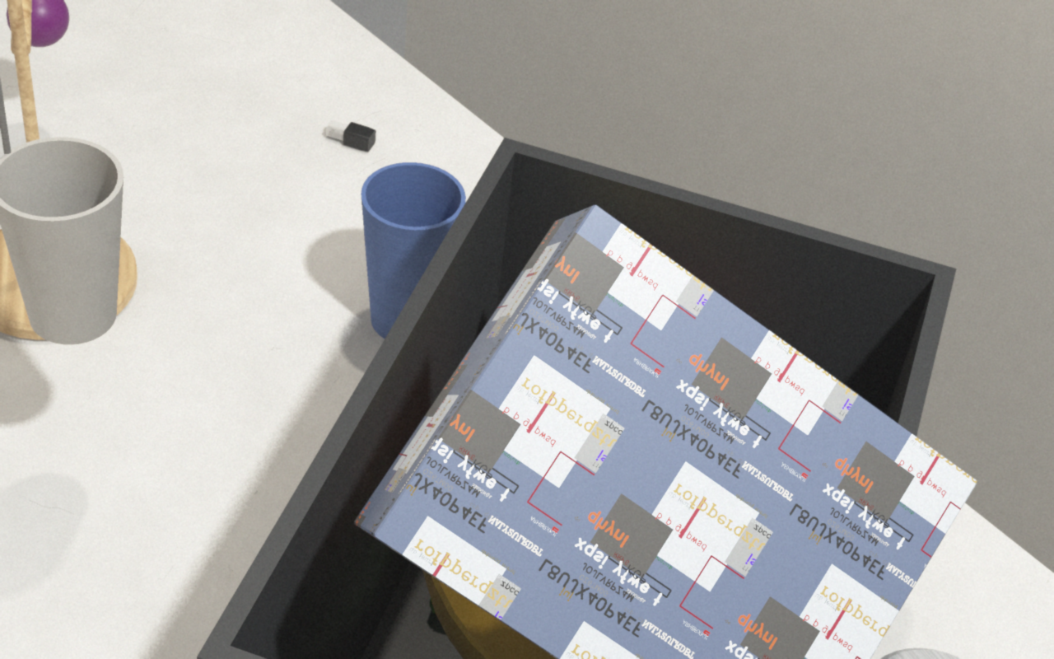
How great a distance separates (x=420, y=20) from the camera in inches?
77.06

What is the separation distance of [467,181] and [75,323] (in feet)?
1.364

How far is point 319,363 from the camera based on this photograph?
3.703 feet

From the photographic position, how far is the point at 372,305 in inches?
44.84

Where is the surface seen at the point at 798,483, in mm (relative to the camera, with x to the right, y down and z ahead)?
(114, 64, 713)

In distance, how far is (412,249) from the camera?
3.536 ft

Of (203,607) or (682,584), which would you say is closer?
(682,584)

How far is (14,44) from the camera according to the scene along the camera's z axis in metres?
1.018

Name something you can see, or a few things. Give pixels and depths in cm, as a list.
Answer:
- cup (399, 244): 107.5 cm

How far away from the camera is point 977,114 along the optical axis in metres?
1.396

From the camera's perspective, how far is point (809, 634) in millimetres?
712

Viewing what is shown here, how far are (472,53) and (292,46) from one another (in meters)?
0.549

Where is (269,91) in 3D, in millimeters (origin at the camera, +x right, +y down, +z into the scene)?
(-201, -186, 1333)

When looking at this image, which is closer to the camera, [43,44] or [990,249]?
[43,44]

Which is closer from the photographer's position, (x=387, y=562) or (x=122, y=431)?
(x=387, y=562)

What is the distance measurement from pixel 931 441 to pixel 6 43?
0.894 m

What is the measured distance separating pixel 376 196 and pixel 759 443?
1.524ft

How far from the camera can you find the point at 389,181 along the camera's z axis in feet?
3.649
